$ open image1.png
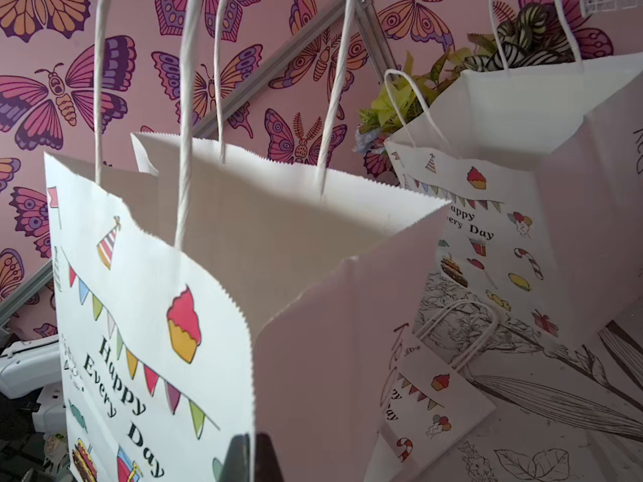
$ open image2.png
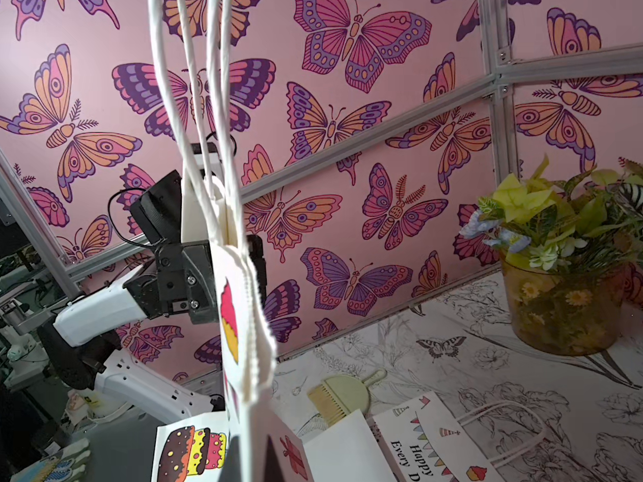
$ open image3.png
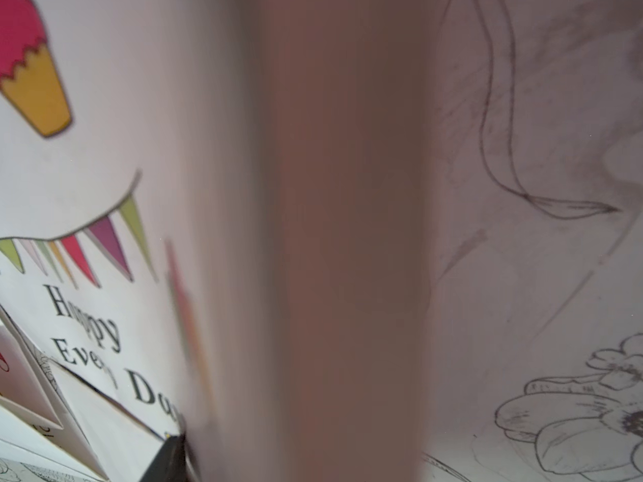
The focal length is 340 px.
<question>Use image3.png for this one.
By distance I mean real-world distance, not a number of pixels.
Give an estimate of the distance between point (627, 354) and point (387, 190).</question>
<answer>Straight line: 3.7 inches.</answer>
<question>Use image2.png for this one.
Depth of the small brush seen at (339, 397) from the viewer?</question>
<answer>Depth: 27.7 inches.</answer>
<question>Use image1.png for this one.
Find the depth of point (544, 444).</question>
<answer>Roughly 17.0 inches from the viewpoint.</answer>
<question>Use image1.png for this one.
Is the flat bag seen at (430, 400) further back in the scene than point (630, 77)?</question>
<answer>yes</answer>
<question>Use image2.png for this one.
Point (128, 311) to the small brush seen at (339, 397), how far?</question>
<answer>17.8 inches</answer>
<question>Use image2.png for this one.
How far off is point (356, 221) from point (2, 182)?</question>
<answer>About 30.3 inches.</answer>
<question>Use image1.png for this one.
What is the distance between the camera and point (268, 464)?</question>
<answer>3.0 inches.</answer>
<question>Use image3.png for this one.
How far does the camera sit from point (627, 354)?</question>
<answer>It's 5.2 inches away.</answer>
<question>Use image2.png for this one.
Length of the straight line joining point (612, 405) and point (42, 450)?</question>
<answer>Around 44.8 inches, point to point.</answer>
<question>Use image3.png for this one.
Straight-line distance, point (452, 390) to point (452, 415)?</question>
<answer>That's roughly 0.5 inches.</answer>
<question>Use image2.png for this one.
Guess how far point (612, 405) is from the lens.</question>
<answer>It's roughly 23.1 inches from the lens.</answer>
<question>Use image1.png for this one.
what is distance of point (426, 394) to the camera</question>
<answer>Roughly 20.5 inches from the viewpoint.</answer>
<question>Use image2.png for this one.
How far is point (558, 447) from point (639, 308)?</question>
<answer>It's about 12.7 inches.</answer>
